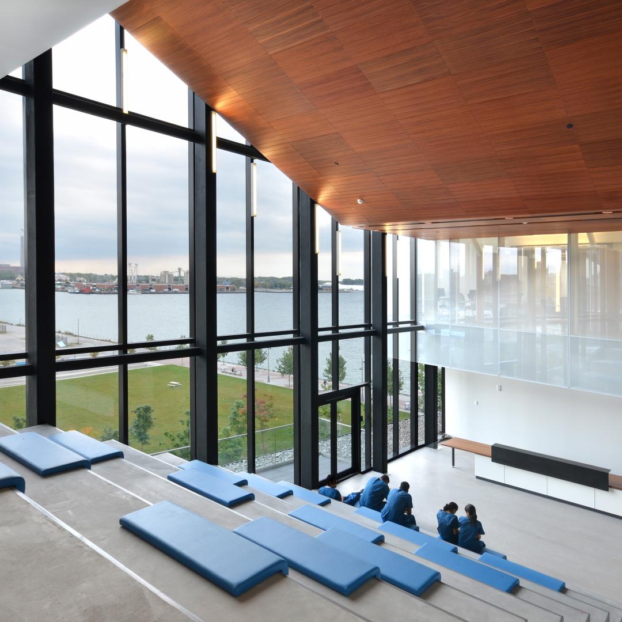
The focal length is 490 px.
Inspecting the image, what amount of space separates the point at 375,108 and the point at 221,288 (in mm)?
3989

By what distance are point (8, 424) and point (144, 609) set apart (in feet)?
14.5

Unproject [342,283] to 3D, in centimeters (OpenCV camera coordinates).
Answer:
(68, -59, 1062)

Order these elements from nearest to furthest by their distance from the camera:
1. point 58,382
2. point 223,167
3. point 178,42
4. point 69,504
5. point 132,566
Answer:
1. point 132,566
2. point 69,504
3. point 178,42
4. point 58,382
5. point 223,167

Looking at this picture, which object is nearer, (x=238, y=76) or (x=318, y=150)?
(x=238, y=76)

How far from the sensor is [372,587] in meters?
3.24

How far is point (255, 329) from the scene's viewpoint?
28.1ft

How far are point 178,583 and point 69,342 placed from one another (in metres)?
4.31

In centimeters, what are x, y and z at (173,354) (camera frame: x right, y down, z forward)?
(-199, 63, 709)

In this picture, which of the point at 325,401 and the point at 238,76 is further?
the point at 325,401

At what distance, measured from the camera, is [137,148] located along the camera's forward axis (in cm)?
683

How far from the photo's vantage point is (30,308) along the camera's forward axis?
5.65 metres

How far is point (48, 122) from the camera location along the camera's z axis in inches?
221

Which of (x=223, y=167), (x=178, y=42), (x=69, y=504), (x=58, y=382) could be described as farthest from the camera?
(x=223, y=167)

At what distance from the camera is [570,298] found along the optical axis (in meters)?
8.91

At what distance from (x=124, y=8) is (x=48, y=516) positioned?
459 cm

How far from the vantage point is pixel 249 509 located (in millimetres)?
5035

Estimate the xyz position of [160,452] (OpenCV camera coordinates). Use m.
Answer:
(-2.18, 2.05, 7.11)

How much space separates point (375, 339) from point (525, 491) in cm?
438

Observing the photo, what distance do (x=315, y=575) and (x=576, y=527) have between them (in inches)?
283

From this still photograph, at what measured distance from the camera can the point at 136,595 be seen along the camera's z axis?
7.60 ft

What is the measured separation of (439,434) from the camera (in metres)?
13.6

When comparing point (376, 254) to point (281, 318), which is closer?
point (281, 318)
